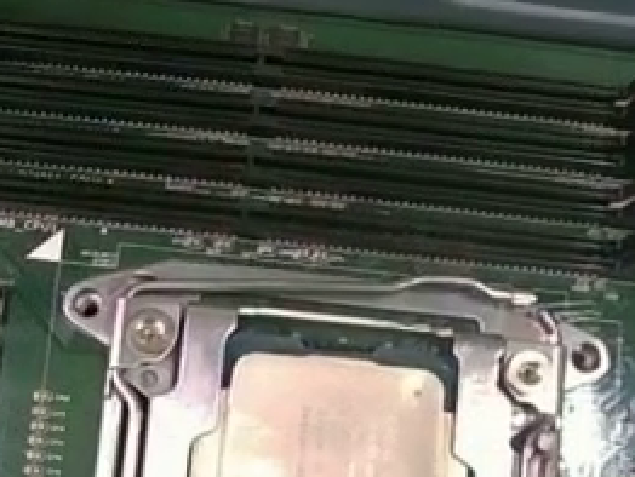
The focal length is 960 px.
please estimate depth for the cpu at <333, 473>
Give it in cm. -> 17.0 centimeters
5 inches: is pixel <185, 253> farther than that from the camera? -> Yes
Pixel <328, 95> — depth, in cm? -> 19.5 centimeters
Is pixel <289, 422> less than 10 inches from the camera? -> Yes
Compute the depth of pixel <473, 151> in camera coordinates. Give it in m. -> 0.195 meters
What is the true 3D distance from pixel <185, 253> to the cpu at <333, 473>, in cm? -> 5.1 centimeters
